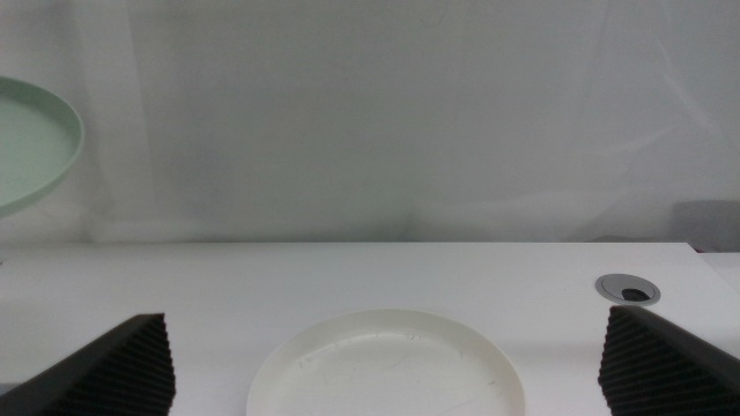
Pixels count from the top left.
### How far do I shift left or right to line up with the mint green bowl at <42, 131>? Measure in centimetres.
left by 28.3

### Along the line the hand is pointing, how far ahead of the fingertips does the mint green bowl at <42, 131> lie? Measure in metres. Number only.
0.333

